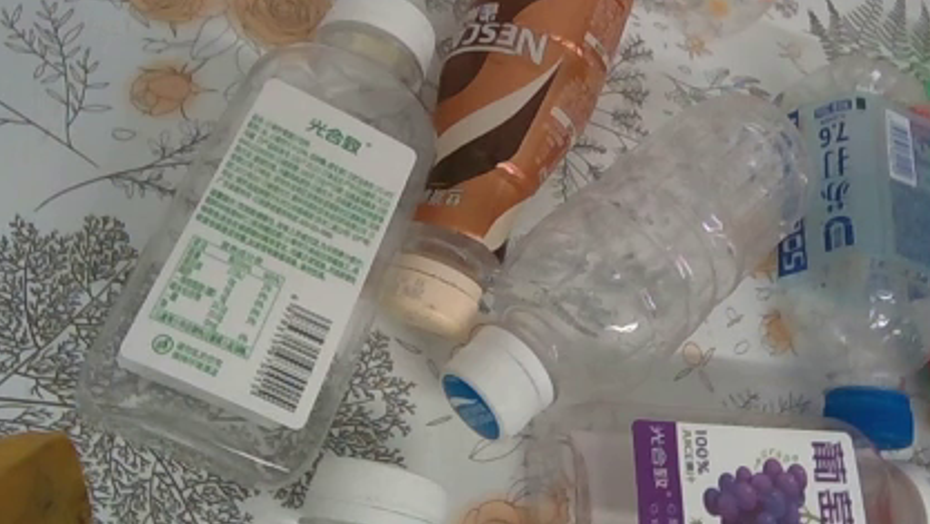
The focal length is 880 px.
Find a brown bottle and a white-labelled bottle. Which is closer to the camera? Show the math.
Brown bottle: at (536, 45), depth ≈ 30.1 cm
White-labelled bottle: at (224, 357), depth ≈ 23.2 cm
Depths: 23.2 < 30.1
Answer: white-labelled bottle
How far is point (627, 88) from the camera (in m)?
0.388
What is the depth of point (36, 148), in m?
0.272
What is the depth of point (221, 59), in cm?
31.1
